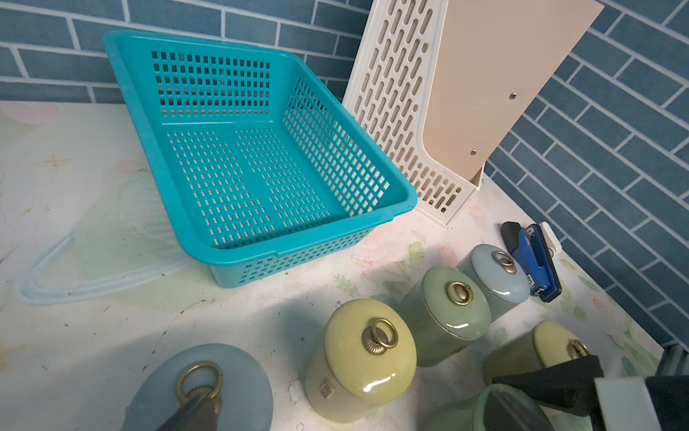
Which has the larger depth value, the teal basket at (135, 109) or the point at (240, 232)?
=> point at (240, 232)
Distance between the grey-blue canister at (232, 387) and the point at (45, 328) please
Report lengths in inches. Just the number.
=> 7.6
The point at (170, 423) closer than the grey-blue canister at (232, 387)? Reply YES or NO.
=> YES
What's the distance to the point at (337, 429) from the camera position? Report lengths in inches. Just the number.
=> 9.9
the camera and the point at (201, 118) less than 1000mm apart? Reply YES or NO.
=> YES
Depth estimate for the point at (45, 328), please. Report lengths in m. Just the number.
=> 0.237
